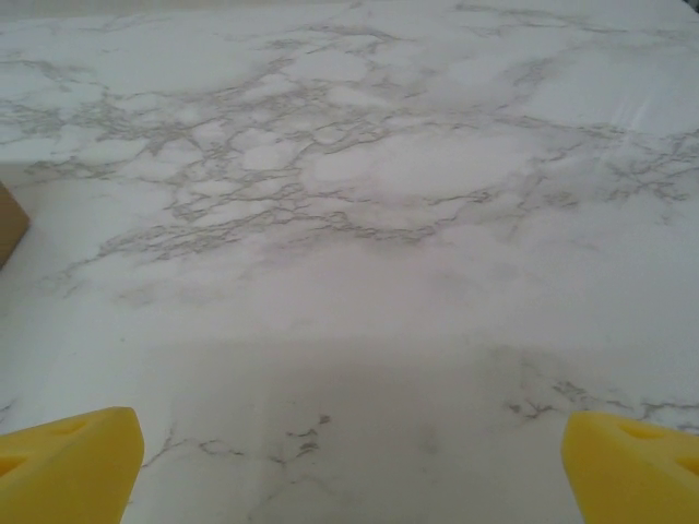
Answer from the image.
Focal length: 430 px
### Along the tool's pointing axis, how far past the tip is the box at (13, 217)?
Something like 12.4 cm.

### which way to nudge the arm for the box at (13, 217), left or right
The answer is left.

